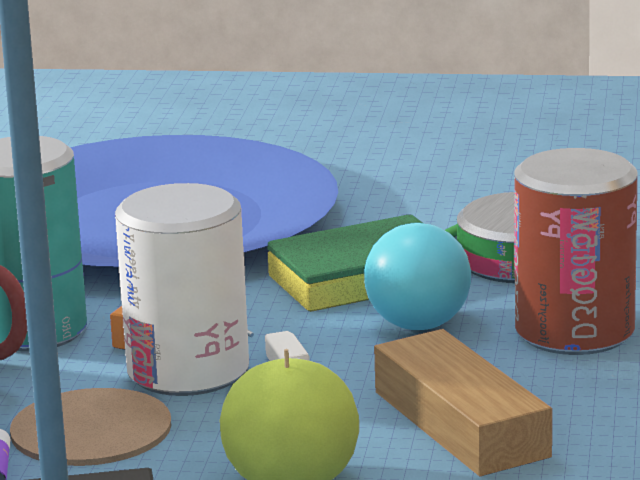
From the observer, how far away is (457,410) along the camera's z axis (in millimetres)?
1275

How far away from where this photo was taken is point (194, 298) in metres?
1.35

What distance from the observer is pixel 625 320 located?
1410mm

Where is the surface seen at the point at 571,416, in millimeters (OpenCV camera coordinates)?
(144, 101, 1332)

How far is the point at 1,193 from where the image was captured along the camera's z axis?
1400 mm

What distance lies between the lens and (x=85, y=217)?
5.391 feet

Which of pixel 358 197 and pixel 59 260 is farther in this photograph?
pixel 358 197

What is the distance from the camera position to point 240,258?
136.7 cm

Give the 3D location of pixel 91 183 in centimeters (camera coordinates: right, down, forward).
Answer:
(-16.7, -4.1, 169.9)

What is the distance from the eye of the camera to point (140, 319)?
136.2cm

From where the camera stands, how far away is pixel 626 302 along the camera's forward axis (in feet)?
4.62

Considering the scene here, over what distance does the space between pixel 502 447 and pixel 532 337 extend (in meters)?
0.16

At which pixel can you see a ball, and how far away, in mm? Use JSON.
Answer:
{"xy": [417, 276], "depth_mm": 1412}

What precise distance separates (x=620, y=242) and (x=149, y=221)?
0.28m

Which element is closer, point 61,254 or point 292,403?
point 292,403

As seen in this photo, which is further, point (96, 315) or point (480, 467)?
point (96, 315)

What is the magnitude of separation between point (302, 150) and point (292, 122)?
0.07m

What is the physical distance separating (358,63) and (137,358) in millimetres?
2677
